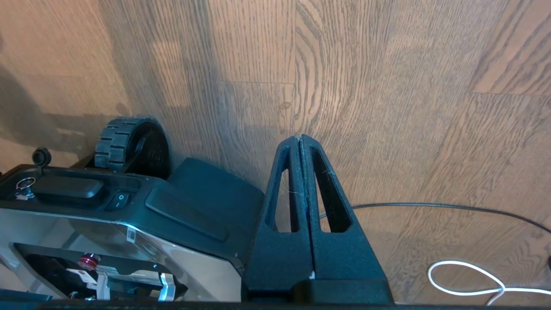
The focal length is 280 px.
**Question:** Find out if the point at (x=198, y=185) is farther than 30cm from the camera
Write 1 for yes and 0 for no.
**Answer:** 1

**Question:** The point at (x=215, y=104) — depth, in centimeters? Just the number.
**Answer:** 48.8

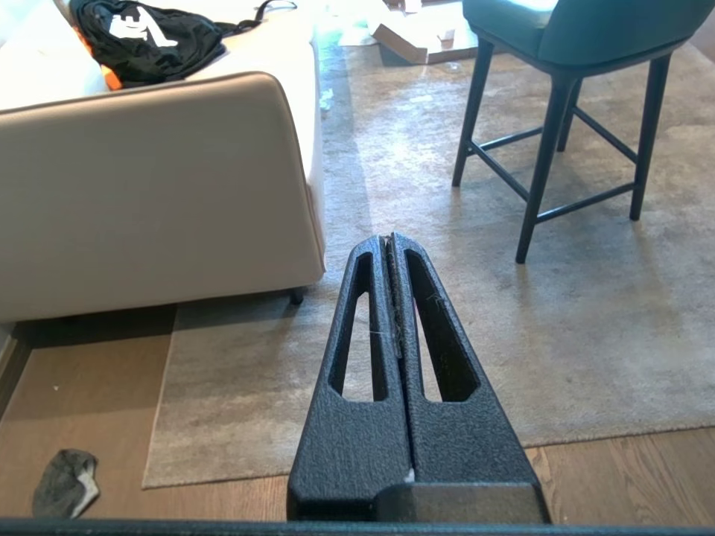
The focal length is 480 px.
**Question:** Find out if the point at (x=594, y=230) is farther than 70cm from the camera
Write 1 for yes and 0 for no.
**Answer:** 1

**Question:** The point at (x=526, y=307) — depth, in centimeters? Just the number.
**Answer:** 122.2

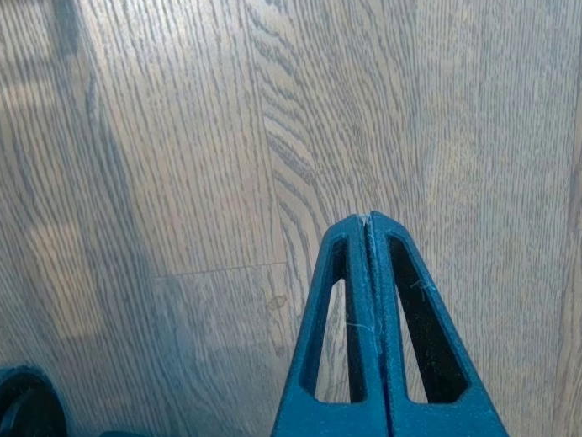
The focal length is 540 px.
**Question:** Find out if the point at (x=66, y=424) is farther than 30cm from the camera
Write 1 for yes and 0 for no.
**Answer:** 1

**Question:** The point at (x=166, y=71) — depth, in centimeters? Just the number.
**Answer:** 44.2

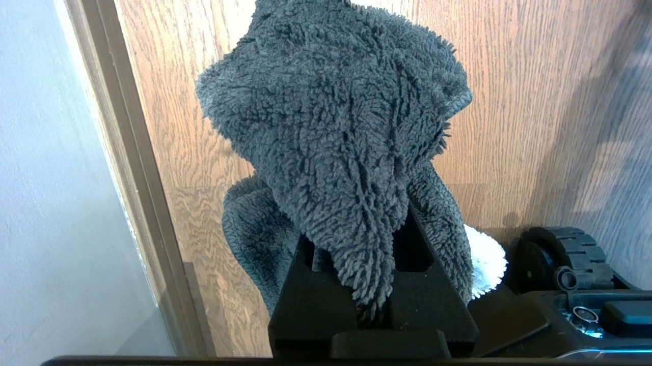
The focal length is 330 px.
**Question:** Find out if the point at (x=188, y=230) is farther than 20cm from the camera
Write 1 for yes and 0 for no.
**Answer:** 1

**Question:** The point at (x=204, y=39) — depth, in centimeters? Just the number.
**Answer:** 42.0

